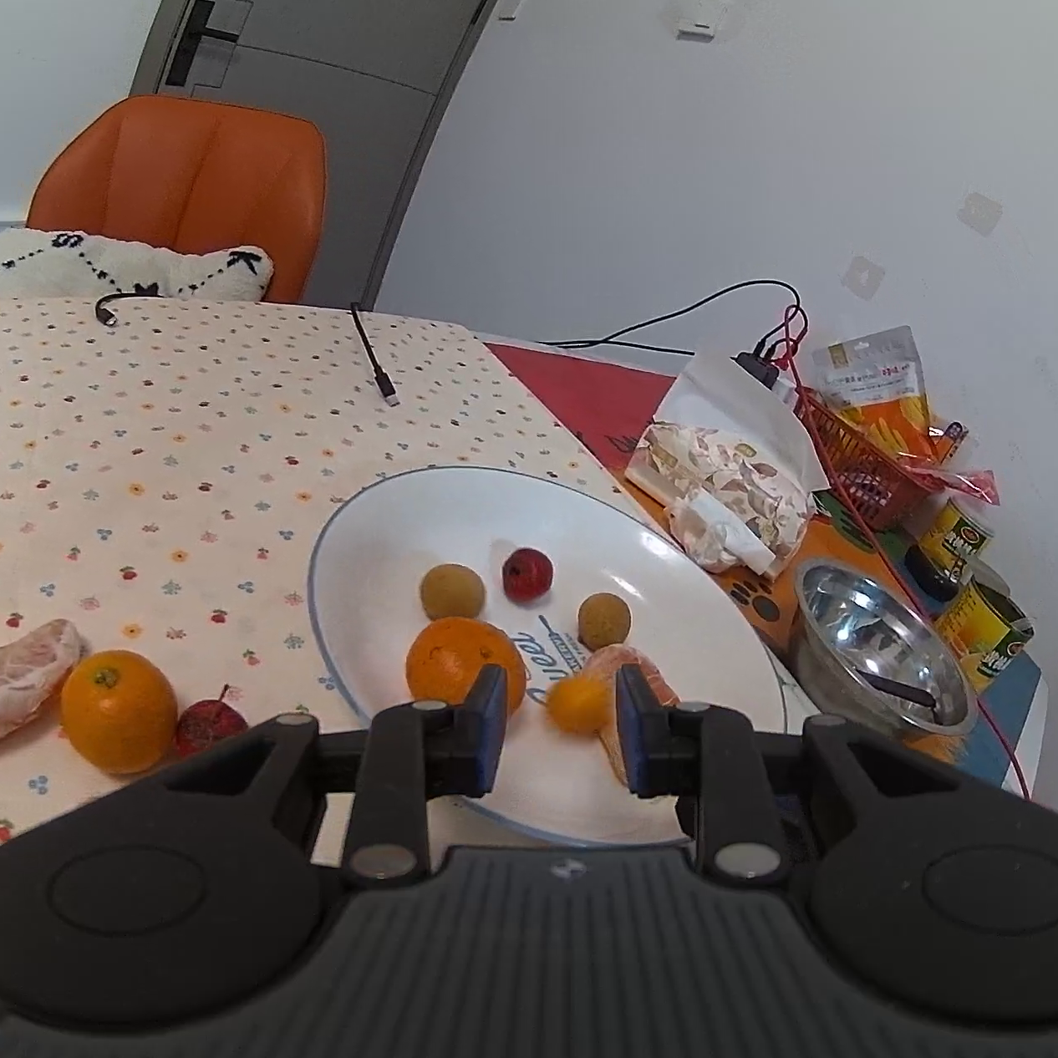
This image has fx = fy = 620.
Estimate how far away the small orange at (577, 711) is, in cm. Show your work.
True span ≈ 2.4 cm
Endpoints: (577, 675), (577, 734)
Apparent span = 734 - 675 = 59 px
Depth = focal length × true span / apparent span = 620 × 2.4 / 59 = 25.2 cm
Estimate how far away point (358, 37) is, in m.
1.187
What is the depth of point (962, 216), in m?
0.633
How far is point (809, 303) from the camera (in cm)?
82.6
